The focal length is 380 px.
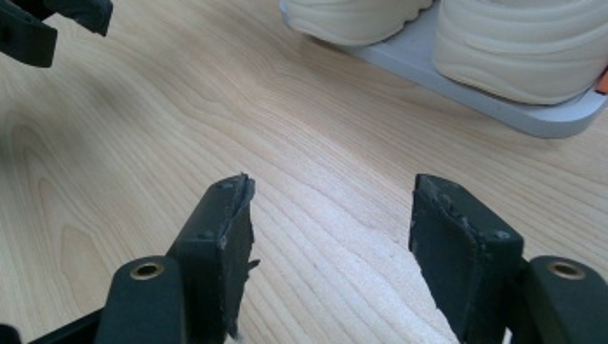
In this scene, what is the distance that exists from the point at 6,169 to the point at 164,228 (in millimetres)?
169

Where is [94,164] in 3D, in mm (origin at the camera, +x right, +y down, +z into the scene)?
(-150, -6, 269)

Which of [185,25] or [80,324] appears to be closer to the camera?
[80,324]

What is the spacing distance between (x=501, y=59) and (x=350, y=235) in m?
0.109

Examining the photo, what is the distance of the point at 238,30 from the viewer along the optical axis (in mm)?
328

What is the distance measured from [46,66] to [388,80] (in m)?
0.197

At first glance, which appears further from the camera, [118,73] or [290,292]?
[118,73]

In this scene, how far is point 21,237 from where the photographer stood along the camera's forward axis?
0.244 metres

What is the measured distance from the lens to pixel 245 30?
326 millimetres

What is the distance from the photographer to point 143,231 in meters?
0.222

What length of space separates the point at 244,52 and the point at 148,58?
0.095 metres

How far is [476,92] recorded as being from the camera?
21.0 cm

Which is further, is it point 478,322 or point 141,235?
point 141,235

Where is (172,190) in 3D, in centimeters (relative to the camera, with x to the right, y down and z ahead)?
(-8.3, 1.2, 23.7)

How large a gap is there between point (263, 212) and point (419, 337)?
0.101 metres

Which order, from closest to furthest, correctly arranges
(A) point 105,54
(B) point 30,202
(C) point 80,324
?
(C) point 80,324 < (B) point 30,202 < (A) point 105,54

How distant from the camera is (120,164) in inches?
10.32

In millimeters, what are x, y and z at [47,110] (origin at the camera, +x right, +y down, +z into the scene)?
(-222, -53, 325)

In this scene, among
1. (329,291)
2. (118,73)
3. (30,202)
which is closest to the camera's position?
(329,291)

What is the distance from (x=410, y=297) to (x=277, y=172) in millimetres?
103

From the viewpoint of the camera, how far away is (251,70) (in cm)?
29.0

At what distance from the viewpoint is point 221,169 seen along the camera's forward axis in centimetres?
23.7

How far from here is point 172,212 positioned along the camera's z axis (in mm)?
225
